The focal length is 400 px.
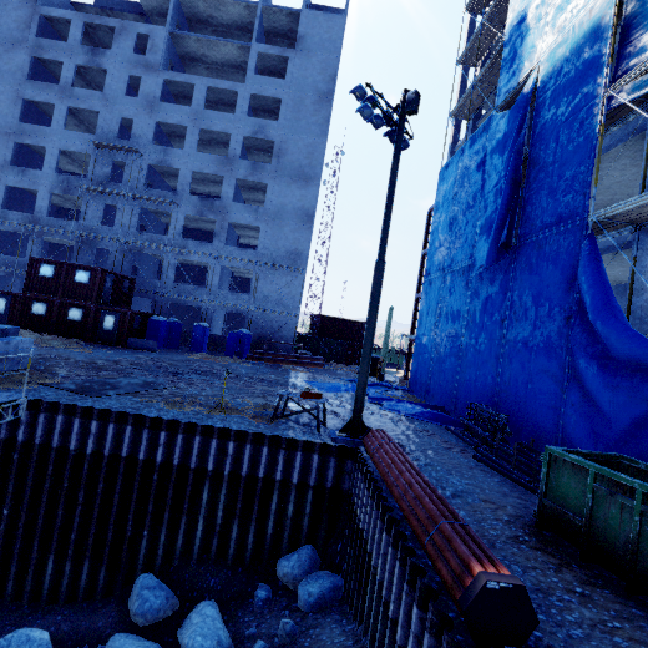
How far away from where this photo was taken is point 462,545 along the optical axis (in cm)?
548

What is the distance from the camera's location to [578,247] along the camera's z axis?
42.0ft

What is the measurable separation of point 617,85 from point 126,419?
1776cm

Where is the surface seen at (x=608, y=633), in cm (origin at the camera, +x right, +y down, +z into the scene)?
(360, 392, 537)

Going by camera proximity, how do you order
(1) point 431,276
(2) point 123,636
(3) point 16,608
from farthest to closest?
(1) point 431,276
(3) point 16,608
(2) point 123,636

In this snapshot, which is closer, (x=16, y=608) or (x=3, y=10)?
(x=16, y=608)

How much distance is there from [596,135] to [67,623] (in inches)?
823

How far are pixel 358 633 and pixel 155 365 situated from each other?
17.0 m

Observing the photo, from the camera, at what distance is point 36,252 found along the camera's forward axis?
3402cm

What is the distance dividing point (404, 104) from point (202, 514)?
46.3 ft

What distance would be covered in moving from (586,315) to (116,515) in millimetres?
14922

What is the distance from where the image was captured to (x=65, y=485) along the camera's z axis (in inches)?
445

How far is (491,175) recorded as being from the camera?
19.3 meters

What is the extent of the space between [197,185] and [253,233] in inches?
301

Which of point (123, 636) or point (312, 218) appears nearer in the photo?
point (123, 636)

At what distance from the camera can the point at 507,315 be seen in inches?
648

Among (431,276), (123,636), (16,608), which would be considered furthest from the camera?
(431,276)

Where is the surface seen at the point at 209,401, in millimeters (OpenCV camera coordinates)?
(-4282, 2878, 14811)

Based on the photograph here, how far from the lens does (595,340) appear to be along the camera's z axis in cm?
1159

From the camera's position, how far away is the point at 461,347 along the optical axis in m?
20.4

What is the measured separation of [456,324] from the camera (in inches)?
847

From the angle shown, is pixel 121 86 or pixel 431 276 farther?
pixel 121 86

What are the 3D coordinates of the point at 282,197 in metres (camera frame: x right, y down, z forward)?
(-3.85, -11.51, 35.60)
